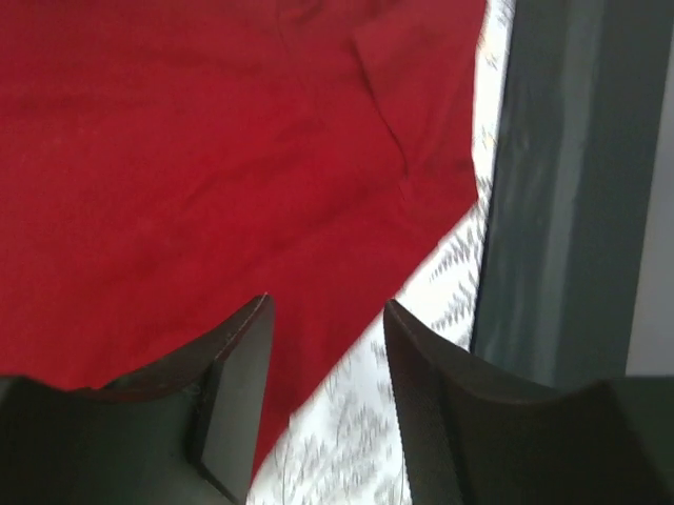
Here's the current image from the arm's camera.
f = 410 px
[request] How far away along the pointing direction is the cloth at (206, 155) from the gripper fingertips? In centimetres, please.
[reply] Looks like 10.4 cm.
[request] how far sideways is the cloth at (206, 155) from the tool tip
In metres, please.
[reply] Around 0.066 m left.
